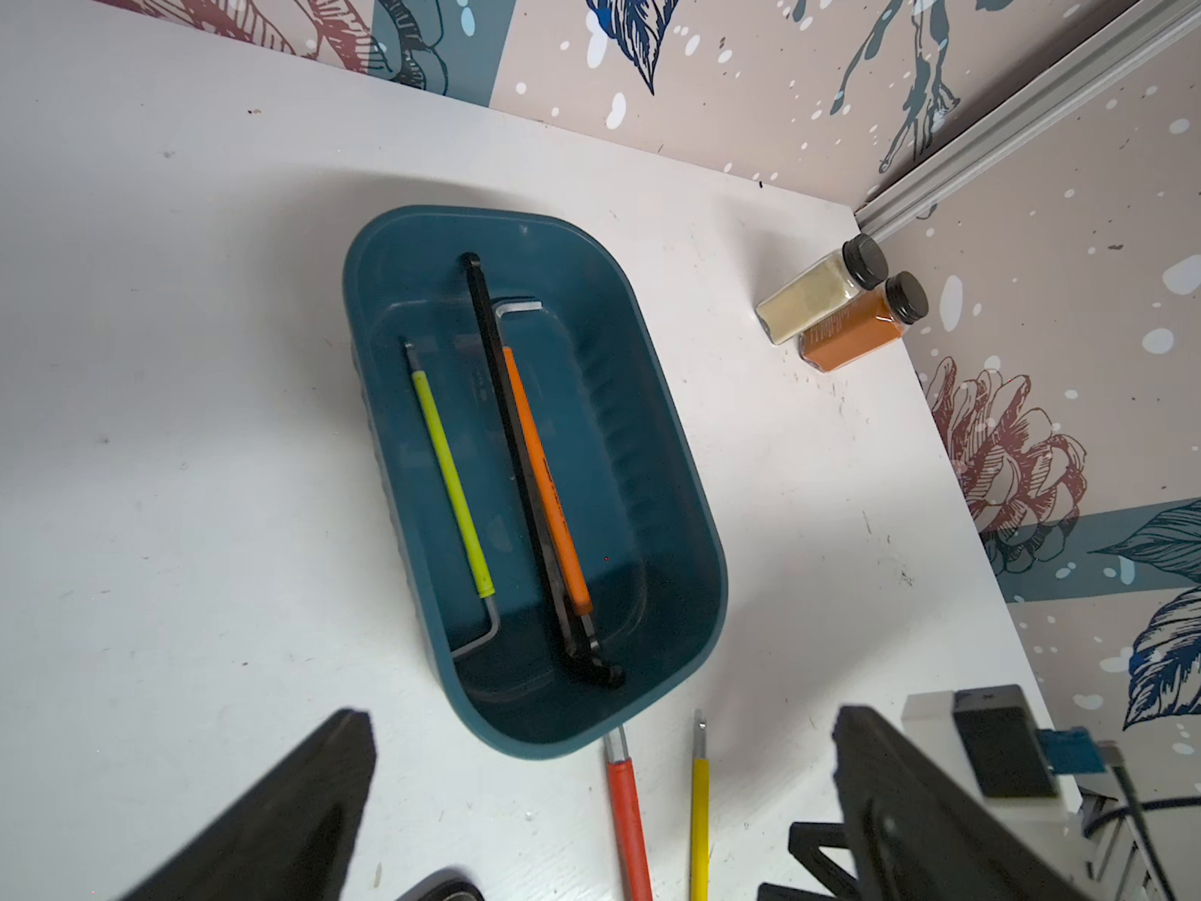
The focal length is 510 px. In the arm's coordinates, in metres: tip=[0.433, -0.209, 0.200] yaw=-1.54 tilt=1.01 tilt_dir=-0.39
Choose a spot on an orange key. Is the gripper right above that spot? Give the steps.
Orange key: pixel (562, 539)
Where the gripper would land: (397, 698)
Gap right in the picture: about 0.073 m
Gap up in the picture: about 0.075 m
Picture right, in the arm's axes = (cos(yaw), sin(yaw)) = (cos(-1.54), sin(-1.54)) = (0.031, -1.000)
Picture up, in the arm's axes = (-sin(yaw), cos(yaw)) = (1.000, 0.031)
Move = gap right * picture right + gap up * picture up = 0.073 * (0.031, -1.000) + 0.075 * (1.000, 0.031) = (0.077, -0.071) m
Goal = tip + move = (0.433, -0.209) + (0.077, -0.071) = (0.510, -0.280) m
Length of the move = sqrt(0.077^2 + (-0.071)^2) = 0.105 m
Lined up (within 0.02 m)? 0.105 >= 0.02, so no
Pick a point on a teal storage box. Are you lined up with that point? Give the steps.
Teal storage box: pixel (622, 467)
Where the gripper would land: (397, 698)
Gap right in the picture: about 0.117 m
Gap up in the picture: about 0.125 m
Picture right, in the arm's axes = (cos(yaw), sin(yaw)) = (cos(-1.54), sin(-1.54)) = (0.031, -1.000)
Picture up, in the arm's axes = (-sin(yaw), cos(yaw)) = (1.000, 0.031)
Move = gap right * picture right + gap up * picture up = 0.117 * (0.031, -1.000) + 0.125 * (1.000, 0.031) = (0.129, -0.113) m
Goal = tip + move = (0.433, -0.209) + (0.129, -0.113) = (0.562, -0.322) m
Length of the move = sqrt(0.129^2 + (-0.113)^2) = 0.171 m
Lined up (within 0.02 m)? 0.171 >= 0.02, so no
